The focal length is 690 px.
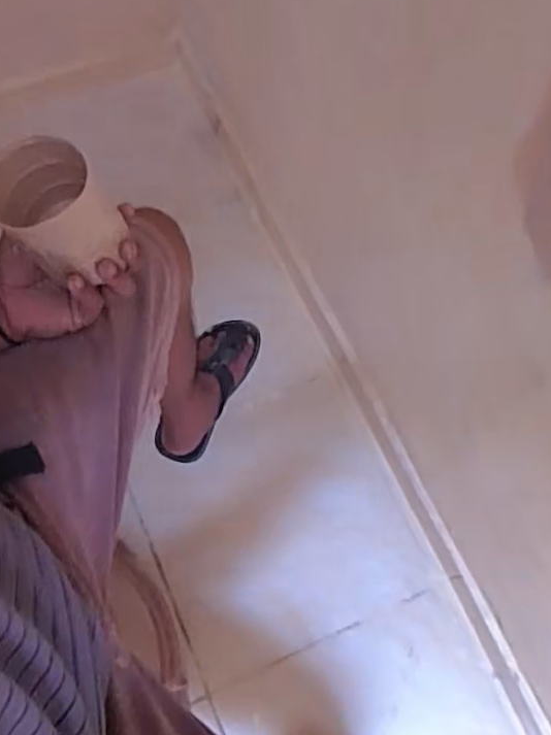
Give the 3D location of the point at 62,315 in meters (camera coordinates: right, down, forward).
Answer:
(-0.191, -0.046, 0.617)

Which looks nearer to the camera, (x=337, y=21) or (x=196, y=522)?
(x=337, y=21)

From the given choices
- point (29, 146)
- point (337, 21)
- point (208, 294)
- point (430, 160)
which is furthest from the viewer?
point (208, 294)

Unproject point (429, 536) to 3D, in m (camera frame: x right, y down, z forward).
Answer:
(0.245, 0.269, 1.096)

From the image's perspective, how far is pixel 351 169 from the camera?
1.090 metres

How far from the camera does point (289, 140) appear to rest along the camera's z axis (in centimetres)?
109.5

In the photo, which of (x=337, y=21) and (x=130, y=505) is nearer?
(x=337, y=21)

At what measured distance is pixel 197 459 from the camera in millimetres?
1154

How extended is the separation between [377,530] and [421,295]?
382mm

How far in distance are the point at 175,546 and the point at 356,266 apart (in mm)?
544

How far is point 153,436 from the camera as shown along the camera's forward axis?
1143mm

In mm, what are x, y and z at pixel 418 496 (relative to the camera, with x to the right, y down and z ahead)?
(224, 203, 1085)

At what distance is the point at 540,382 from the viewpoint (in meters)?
0.639

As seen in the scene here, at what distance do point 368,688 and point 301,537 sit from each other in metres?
0.245

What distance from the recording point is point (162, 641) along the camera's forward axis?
34.86 inches

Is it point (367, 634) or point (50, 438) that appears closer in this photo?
point (50, 438)

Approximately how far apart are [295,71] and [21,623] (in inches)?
34.09

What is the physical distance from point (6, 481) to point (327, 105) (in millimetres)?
743

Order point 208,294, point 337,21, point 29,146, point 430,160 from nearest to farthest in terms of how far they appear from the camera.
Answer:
point 29,146 < point 337,21 < point 430,160 < point 208,294

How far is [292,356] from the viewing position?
1.214 m

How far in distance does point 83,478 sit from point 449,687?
0.741 meters

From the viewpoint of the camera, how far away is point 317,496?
1129 millimetres

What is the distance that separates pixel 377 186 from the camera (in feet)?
3.594
